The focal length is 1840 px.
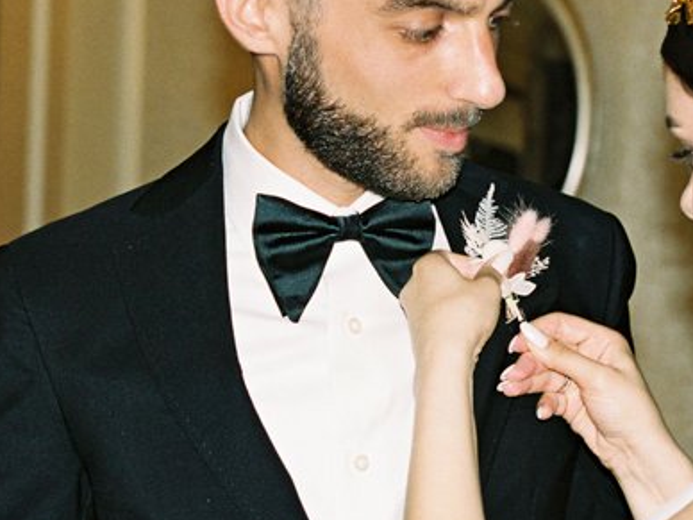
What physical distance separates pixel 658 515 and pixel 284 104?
788 millimetres

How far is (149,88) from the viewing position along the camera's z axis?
20.1 feet

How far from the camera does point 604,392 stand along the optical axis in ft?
7.23

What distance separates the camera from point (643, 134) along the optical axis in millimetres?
5737

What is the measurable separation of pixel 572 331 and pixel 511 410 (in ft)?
0.41

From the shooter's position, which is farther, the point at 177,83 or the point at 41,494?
the point at 177,83

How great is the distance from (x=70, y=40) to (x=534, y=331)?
4.22 m

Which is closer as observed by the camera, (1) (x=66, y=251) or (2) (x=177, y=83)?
(1) (x=66, y=251)

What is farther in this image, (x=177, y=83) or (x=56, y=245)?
(x=177, y=83)

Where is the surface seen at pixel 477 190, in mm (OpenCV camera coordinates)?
(177, -94, 2469)

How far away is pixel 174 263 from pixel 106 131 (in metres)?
3.94

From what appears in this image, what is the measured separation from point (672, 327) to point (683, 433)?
33 centimetres

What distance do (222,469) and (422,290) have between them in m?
0.32

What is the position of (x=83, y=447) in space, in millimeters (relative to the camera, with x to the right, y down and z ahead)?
(-307, 218, 2141)

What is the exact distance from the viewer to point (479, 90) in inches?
85.7

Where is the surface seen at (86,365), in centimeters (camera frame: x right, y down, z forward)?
(-30, 12, 215)

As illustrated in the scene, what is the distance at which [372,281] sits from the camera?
2.35 m

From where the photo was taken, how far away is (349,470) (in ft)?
7.20

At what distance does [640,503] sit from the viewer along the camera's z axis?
2.25 meters

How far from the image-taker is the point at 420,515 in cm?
182

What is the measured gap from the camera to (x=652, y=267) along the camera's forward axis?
5.72 metres
